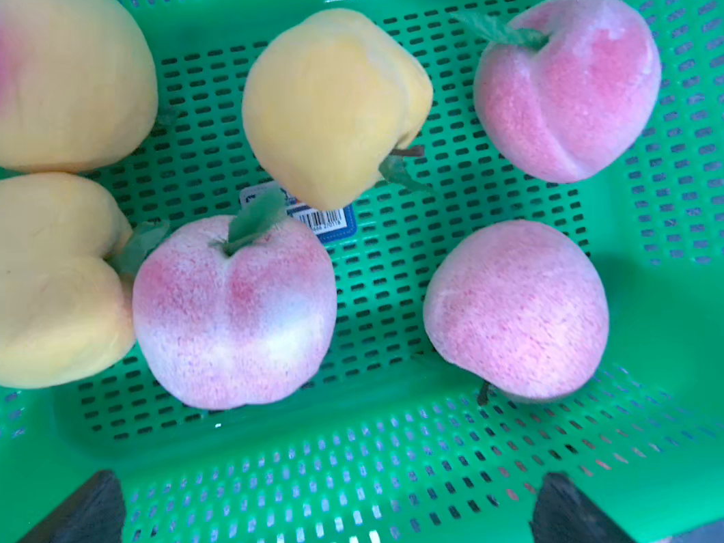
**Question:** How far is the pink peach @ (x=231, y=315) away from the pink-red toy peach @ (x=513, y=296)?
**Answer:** roughly 10.4 cm

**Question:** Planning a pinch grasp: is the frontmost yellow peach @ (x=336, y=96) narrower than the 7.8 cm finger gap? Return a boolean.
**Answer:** true

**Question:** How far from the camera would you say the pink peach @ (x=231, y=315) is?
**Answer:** roughly 15.6 cm

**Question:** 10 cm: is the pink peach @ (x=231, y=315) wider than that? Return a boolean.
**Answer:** false

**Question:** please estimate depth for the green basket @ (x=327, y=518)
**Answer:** roughly 16.7 cm

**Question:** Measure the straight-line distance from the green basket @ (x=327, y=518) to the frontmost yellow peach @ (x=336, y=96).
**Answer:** roughly 14.3 cm

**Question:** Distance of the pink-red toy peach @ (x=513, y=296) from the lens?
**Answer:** roughly 17.2 cm

